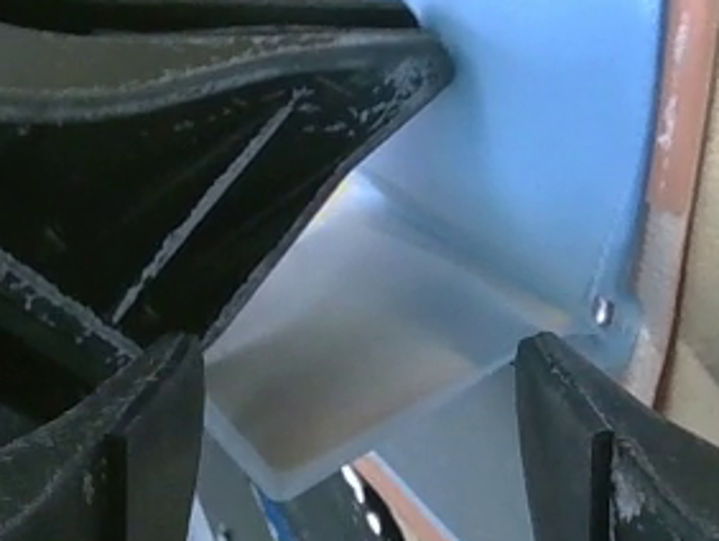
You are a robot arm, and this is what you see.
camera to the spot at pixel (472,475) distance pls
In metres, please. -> 0.193
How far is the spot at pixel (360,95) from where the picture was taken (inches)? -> 6.9
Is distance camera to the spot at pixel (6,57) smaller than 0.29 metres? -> yes
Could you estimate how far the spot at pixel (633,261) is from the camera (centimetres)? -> 15.7
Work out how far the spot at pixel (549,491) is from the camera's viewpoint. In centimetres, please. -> 12.5
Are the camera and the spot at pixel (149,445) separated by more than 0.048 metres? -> yes
